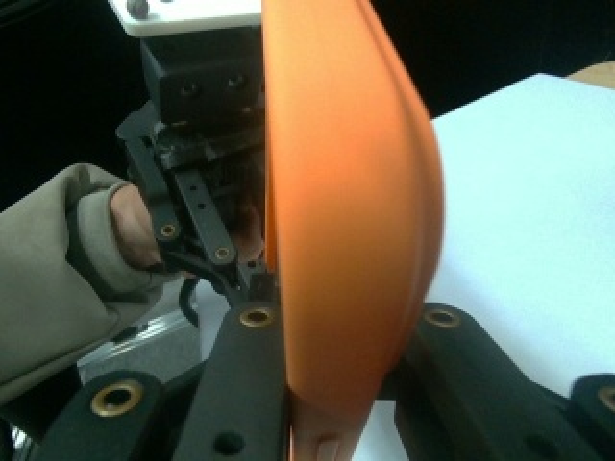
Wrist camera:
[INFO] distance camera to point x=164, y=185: 17.3 cm
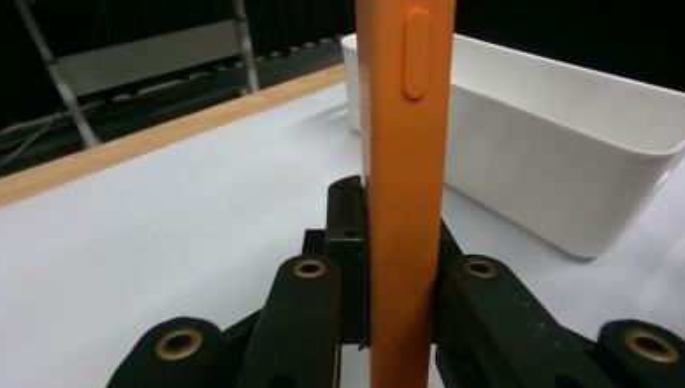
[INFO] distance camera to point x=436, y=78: 6.5 cm
